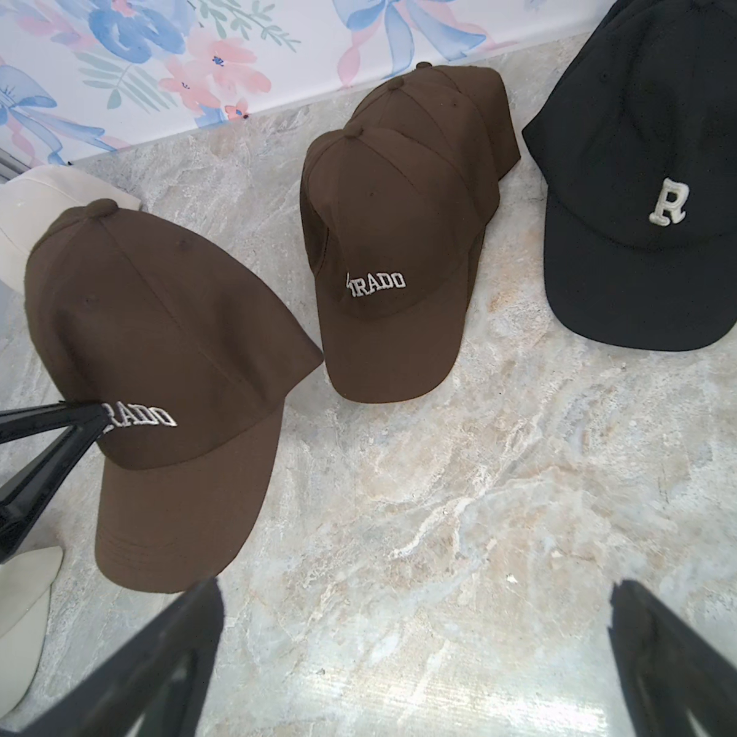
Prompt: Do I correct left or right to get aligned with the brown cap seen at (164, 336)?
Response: left

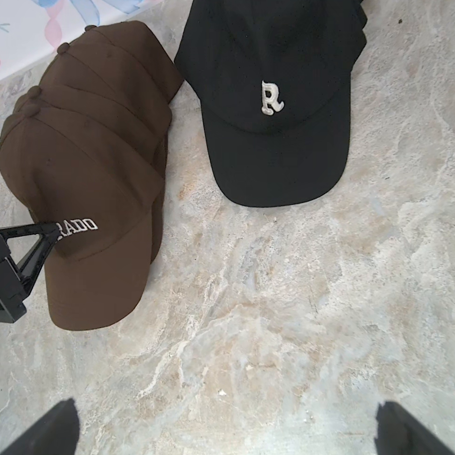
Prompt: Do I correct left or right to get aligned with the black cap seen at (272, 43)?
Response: right

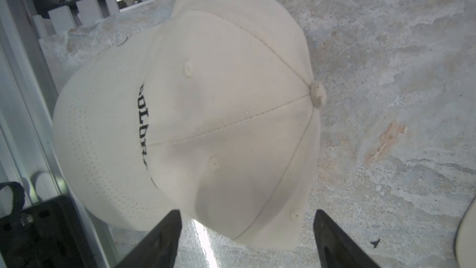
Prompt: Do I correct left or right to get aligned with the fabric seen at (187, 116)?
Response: left

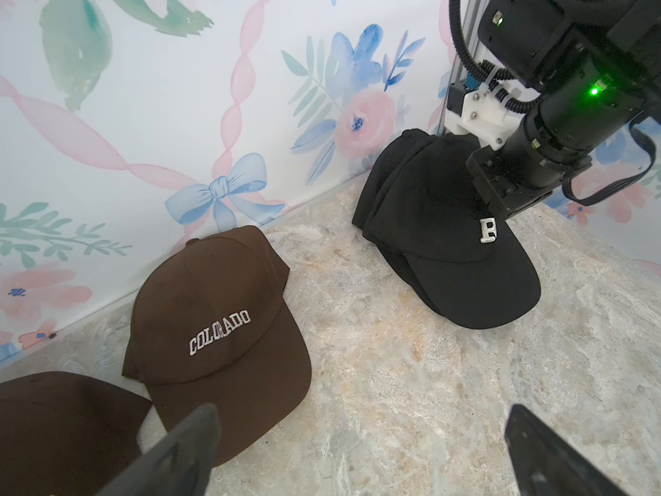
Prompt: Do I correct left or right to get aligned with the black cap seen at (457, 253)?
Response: right

